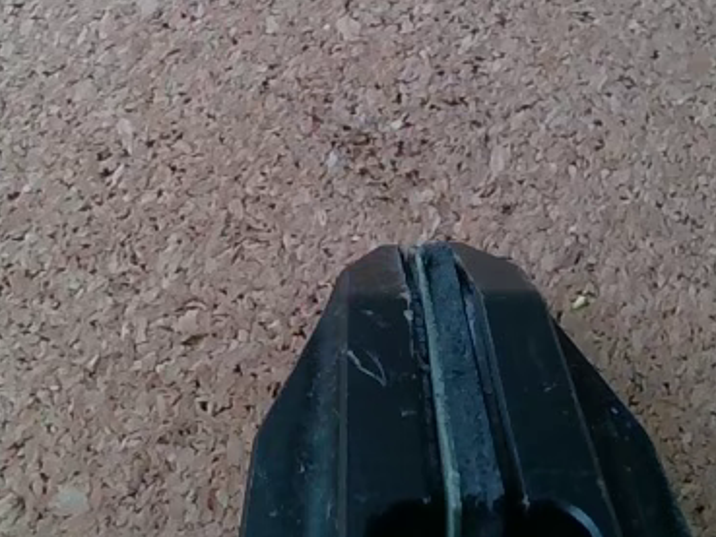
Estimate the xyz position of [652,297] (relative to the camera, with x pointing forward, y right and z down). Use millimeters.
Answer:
(110, 42, 4)

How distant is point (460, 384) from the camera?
2.73 inches

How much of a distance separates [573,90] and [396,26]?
0.030 metres

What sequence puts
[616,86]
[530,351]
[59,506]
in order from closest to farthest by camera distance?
[530,351] → [59,506] → [616,86]

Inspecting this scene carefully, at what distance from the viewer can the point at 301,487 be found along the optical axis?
2.51 inches

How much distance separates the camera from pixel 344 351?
0.235 ft

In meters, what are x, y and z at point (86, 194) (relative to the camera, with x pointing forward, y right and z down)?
(0.111, -0.040, -0.011)

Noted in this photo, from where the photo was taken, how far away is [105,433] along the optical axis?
0.328 feet

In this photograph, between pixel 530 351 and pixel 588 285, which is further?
pixel 588 285

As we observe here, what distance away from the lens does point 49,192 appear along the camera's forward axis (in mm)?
111

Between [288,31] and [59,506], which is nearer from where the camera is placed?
[59,506]

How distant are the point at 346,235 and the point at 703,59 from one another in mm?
68

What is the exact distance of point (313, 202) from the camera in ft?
0.368

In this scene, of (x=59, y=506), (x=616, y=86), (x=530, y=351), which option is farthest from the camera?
(x=616, y=86)

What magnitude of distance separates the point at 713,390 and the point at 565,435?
52mm

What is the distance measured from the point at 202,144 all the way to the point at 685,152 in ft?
0.245

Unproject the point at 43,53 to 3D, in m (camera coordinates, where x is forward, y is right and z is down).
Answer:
(0.119, -0.050, -0.034)

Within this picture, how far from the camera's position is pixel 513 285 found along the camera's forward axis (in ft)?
0.273

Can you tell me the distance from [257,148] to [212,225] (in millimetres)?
14

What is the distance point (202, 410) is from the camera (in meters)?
0.101

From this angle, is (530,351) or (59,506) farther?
(59,506)

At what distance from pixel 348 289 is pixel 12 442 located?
0.050 m

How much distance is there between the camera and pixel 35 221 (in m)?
0.109
